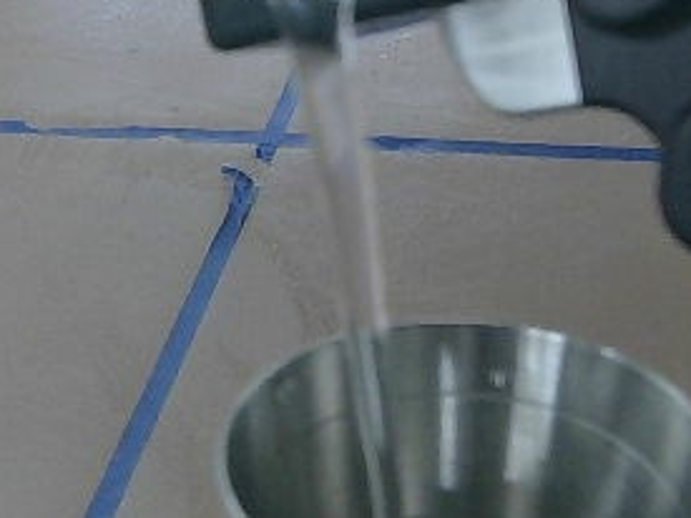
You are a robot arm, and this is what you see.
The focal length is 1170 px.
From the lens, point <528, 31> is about 13.9 cm away.
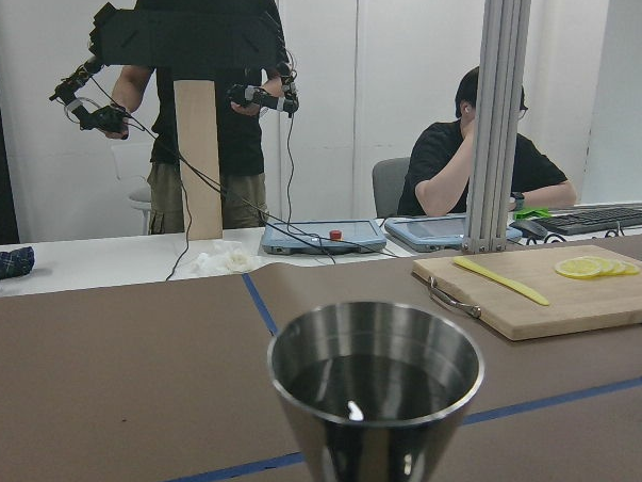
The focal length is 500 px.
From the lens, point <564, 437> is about 36.3 cm away.
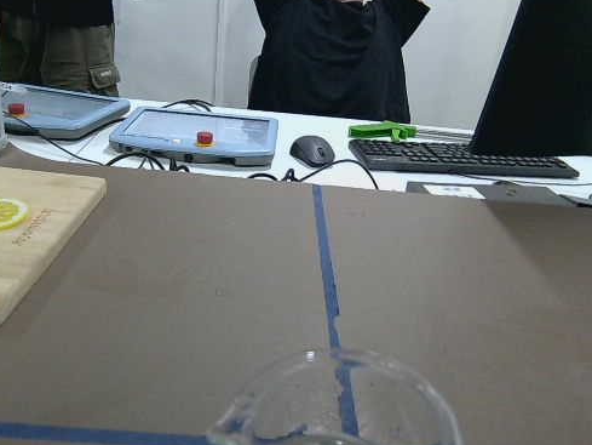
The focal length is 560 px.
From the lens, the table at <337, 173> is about 100.3 cm away.
